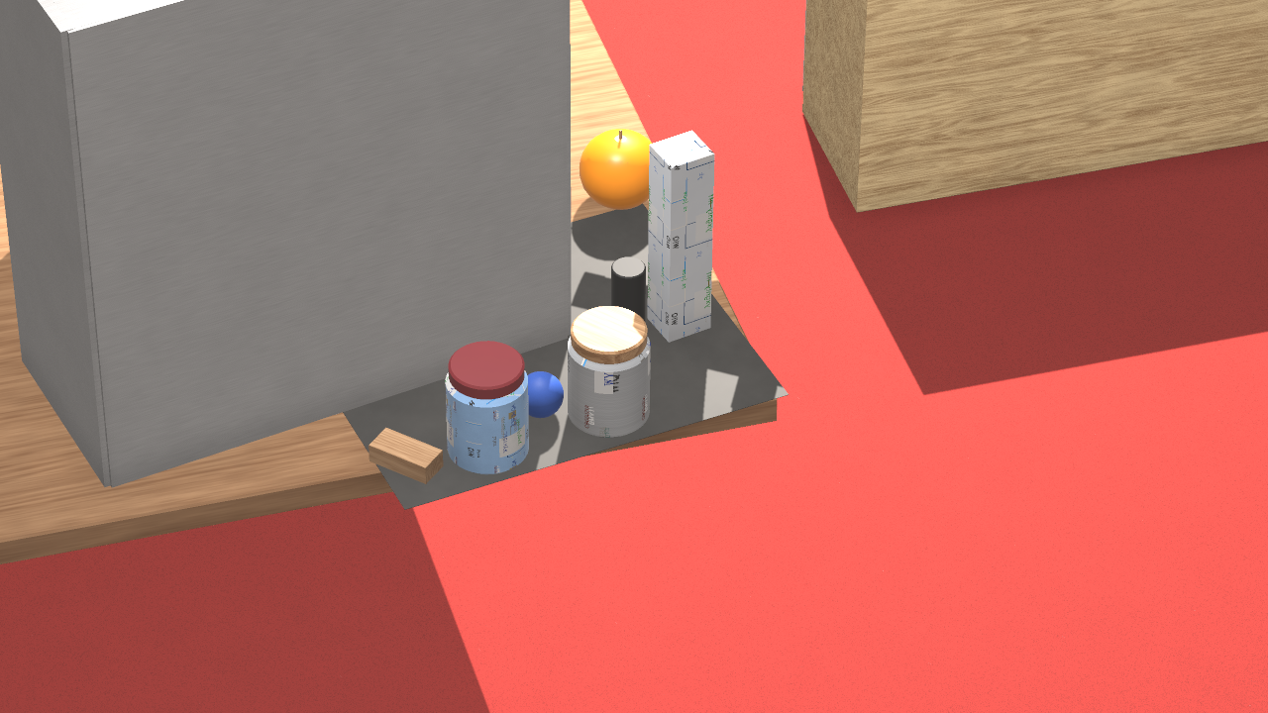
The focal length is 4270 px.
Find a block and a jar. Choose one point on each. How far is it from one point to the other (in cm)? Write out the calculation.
Block: at (405, 456), depth ≈ 384.3 cm
Jar: at (486, 408), depth ≈ 379.6 cm
Offset across the image ≈ 8.6 cm
Depth offset = 384.3 - 379.6 = 4.7 cm
Straight-line distance = √(offset across the image² + depth offset²) = √(8.6² + 4.7²) = 9.8 cm
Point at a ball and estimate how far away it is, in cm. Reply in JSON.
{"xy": [544, 394], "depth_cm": 388.7}
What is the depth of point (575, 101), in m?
4.29
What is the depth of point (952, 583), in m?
4.65
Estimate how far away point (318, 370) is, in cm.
387.5
